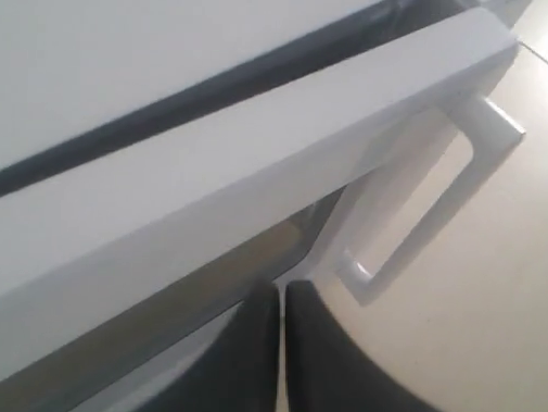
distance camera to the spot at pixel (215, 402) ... 67mm
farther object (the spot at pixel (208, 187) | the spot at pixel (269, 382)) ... the spot at pixel (208, 187)
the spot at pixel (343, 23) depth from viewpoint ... 219mm
